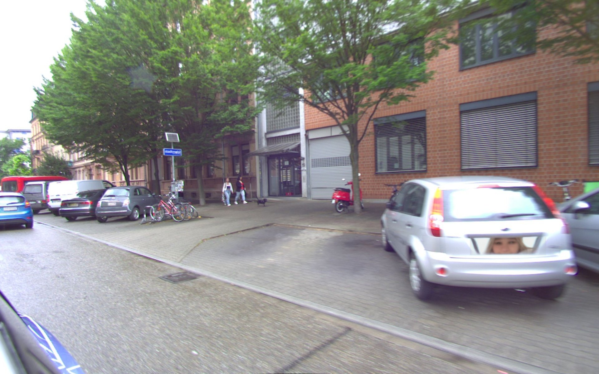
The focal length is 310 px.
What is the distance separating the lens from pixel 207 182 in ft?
76.2

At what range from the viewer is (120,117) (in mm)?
18007

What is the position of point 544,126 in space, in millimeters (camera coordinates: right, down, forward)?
(8234, -1916, 10256)

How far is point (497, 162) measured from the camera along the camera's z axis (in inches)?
442

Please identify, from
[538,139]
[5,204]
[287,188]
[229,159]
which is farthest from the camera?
[229,159]

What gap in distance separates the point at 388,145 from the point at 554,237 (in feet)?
45.1

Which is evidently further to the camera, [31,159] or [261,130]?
[31,159]

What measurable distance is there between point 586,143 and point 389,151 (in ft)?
21.1

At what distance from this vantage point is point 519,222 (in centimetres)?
321

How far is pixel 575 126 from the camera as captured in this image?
9758 mm

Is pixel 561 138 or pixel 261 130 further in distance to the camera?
pixel 261 130

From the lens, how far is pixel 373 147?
565 inches

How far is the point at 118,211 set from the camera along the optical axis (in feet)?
42.5

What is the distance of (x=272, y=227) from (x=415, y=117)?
7.61 metres

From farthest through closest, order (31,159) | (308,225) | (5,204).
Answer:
1. (31,159)
2. (5,204)
3. (308,225)

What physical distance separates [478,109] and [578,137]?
304 centimetres

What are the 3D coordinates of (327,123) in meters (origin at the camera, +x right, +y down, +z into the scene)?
(1.67, -3.14, 16.00)

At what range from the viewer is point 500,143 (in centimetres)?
1115

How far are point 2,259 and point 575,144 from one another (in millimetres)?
15806

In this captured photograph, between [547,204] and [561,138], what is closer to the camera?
[547,204]

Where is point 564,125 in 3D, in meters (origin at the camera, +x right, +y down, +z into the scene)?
(8.59, -1.88, 9.90)

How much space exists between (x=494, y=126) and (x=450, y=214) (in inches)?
388

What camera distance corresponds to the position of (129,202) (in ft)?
43.5
